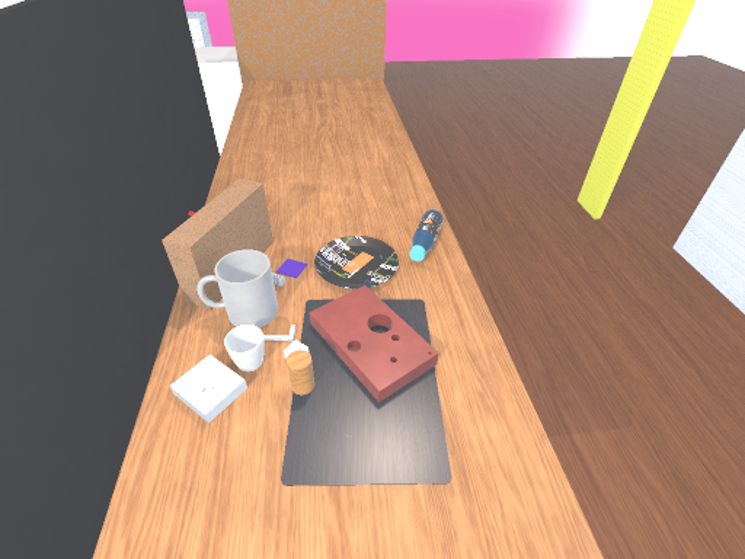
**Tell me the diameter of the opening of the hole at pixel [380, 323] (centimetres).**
4 centimetres

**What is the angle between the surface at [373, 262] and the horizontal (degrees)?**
0°

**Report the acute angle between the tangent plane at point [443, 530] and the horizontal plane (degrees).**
0°

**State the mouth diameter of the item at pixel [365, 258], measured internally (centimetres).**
16 centimetres

